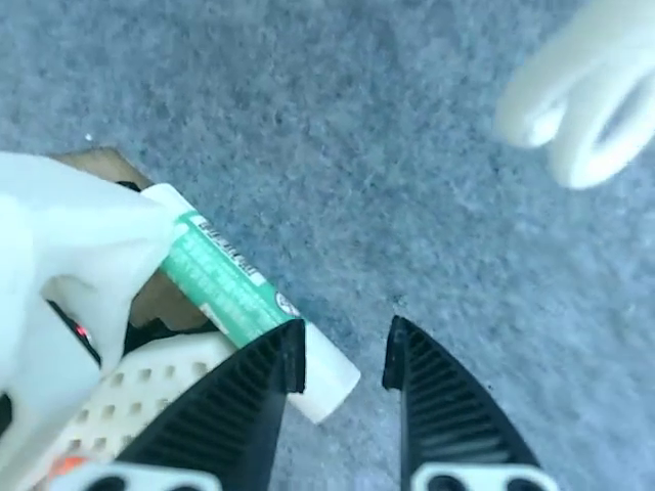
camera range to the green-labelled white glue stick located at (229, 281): 13cm.
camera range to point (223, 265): 13cm.
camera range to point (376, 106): 13cm.
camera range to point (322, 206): 13cm.
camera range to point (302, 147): 13cm.
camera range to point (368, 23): 13cm.
